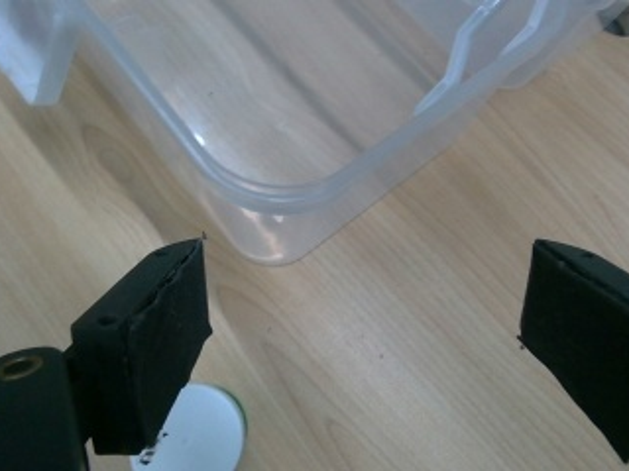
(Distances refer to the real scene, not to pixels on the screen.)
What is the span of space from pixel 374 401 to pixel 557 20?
200mm

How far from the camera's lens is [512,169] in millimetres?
276

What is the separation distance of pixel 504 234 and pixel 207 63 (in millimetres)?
217

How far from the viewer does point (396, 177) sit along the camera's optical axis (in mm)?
261

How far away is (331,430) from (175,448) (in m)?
0.084

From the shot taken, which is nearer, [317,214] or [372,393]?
[372,393]

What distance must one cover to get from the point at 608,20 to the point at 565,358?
14.51 inches

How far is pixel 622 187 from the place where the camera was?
0.927 ft

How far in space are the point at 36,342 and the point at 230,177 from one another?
0.480ft

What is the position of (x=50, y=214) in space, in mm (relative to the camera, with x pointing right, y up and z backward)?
(-142, 11, -233)

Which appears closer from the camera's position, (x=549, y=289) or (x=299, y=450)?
(x=549, y=289)

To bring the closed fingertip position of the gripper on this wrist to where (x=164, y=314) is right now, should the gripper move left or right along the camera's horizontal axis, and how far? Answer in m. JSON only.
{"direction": "left", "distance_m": 0.039}

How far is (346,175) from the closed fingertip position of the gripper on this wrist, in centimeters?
4.8

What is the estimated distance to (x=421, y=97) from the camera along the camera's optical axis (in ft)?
0.944

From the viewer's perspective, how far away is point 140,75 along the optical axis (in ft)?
0.505

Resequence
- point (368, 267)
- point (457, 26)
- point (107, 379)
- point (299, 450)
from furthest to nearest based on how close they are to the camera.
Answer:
point (457, 26) > point (368, 267) > point (299, 450) > point (107, 379)

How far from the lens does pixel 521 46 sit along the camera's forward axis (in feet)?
0.597

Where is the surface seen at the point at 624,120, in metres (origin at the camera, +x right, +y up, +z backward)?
(0.226, 0.084, -0.303)

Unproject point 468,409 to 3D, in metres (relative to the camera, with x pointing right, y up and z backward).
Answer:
(0.081, -0.092, -0.222)

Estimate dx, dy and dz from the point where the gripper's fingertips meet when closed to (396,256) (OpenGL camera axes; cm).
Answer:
(3.5, -0.5, -13.5)

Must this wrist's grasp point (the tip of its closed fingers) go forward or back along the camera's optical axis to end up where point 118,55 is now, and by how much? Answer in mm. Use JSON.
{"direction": "forward", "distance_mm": 43}

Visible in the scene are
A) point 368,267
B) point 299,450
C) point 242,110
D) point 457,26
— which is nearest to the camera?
point 299,450

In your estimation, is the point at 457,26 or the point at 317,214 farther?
the point at 457,26

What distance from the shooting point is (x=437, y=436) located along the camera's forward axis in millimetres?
215

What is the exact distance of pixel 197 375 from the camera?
0.701 ft

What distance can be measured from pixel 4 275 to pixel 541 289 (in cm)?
24.4

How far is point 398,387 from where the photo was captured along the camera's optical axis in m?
0.222
